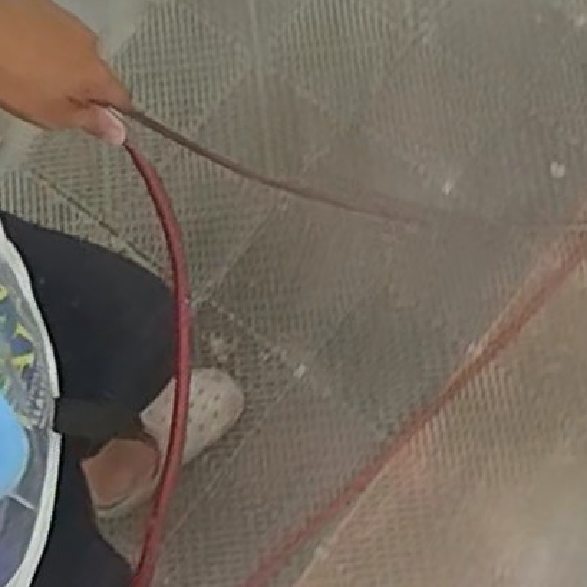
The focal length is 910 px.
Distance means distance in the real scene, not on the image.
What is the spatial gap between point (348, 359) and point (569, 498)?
1.338 ft

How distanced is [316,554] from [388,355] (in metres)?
0.333

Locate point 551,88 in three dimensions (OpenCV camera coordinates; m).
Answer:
(0.450, -0.357, 1.564)

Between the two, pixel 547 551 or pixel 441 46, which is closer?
pixel 547 551

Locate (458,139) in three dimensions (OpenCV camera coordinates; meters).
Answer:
(0.285, -0.265, 1.554)

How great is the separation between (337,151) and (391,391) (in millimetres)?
417

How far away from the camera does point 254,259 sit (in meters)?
1.493

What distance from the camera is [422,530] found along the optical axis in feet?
4.674

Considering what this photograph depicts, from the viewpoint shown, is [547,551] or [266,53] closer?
[547,551]

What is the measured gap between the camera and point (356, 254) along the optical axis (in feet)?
4.820

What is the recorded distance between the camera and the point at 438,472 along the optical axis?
1438 mm

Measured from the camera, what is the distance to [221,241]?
149.5 centimetres

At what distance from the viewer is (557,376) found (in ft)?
4.824

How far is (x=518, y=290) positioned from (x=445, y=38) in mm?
473

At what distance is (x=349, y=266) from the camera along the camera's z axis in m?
1.475

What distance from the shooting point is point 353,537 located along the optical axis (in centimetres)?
142.7

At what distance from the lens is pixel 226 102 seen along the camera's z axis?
1575 mm

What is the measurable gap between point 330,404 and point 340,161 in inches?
16.16

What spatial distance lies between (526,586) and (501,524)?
0.316ft

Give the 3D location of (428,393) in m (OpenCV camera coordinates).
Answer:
(0.218, 0.162, 1.466)
